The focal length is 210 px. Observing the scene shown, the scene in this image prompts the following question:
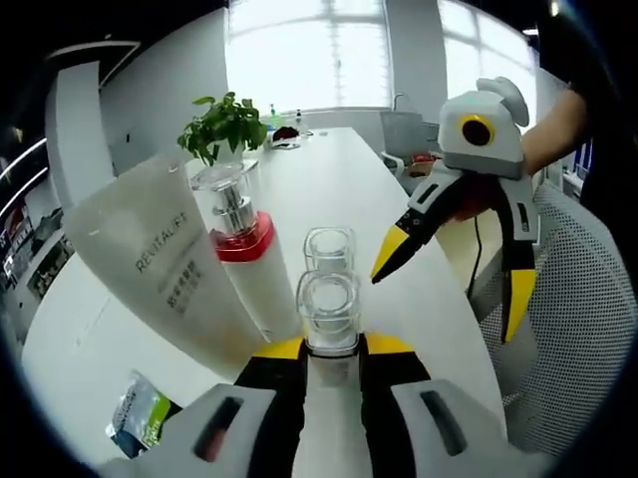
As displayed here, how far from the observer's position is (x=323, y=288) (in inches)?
3.63

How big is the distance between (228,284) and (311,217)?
0.959 feet

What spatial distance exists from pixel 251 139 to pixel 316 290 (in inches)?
35.03

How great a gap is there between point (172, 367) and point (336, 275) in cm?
21.9

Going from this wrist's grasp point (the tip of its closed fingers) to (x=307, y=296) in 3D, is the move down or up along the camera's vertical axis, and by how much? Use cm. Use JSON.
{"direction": "up", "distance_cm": 2.5}

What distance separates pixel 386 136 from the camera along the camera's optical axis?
4.535 ft

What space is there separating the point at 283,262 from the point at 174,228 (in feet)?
0.294

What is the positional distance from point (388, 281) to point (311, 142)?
98.2cm

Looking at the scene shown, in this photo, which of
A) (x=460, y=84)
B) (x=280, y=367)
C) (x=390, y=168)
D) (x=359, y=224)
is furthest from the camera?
(x=460, y=84)

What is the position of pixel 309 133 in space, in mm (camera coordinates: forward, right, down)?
(1317, -96, -713)

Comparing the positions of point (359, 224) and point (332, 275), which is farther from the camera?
point (359, 224)

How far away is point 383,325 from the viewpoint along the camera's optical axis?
0.197 meters

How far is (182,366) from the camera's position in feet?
0.513

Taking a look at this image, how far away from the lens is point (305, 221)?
0.374 m

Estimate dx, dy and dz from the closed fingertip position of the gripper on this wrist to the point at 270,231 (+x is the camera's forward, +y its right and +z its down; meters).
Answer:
(0.002, -0.030, -0.055)

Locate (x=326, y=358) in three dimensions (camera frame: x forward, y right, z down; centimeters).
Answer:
(9.3, 0.1, 5.9)

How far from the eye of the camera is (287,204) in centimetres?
43.9

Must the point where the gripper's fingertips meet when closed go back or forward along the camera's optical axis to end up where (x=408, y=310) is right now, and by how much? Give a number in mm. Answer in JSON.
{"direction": "forward", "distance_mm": 84}

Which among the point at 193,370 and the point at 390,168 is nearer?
the point at 193,370

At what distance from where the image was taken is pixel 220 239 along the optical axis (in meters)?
0.109

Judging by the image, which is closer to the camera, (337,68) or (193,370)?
(193,370)

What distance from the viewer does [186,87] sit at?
1.596 meters

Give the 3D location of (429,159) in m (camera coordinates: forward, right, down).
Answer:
(1.449, 0.841, -0.625)

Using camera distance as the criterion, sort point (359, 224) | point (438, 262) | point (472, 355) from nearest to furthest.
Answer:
point (472, 355), point (438, 262), point (359, 224)

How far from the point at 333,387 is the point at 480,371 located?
5.76 inches

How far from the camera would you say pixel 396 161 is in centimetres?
133.8

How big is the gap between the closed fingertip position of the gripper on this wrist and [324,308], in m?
0.045
